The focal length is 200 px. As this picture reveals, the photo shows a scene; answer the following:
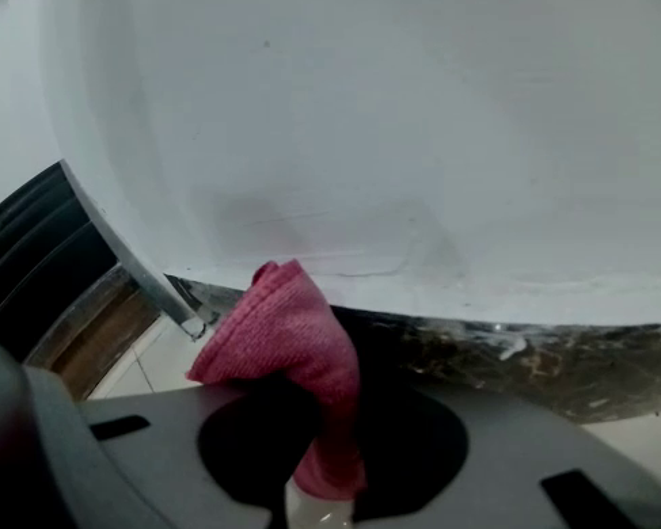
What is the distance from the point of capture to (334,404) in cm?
8.9

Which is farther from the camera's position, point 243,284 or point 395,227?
point 243,284

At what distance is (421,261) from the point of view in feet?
0.273

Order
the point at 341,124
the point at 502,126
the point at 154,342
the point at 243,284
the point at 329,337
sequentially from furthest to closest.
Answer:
the point at 154,342
the point at 243,284
the point at 329,337
the point at 341,124
the point at 502,126

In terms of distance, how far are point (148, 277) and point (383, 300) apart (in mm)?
462

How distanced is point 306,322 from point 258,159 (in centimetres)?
8.2

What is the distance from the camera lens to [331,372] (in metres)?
0.088

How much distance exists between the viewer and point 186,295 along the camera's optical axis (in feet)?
0.922

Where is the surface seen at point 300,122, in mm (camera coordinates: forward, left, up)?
(73, 12, 57)

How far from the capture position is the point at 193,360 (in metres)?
0.277

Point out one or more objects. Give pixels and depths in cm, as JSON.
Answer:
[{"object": "cloth", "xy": [289, 331], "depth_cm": 8.6}]

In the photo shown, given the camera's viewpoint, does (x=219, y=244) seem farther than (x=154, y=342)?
No

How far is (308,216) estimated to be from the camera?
3.89 inches

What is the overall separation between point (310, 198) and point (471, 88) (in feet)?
0.247

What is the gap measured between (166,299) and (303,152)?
0.405 metres

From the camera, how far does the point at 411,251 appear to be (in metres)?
0.083

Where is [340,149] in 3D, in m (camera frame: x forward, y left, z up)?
(0.073, -0.003, 0.044)

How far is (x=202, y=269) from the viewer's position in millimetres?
191
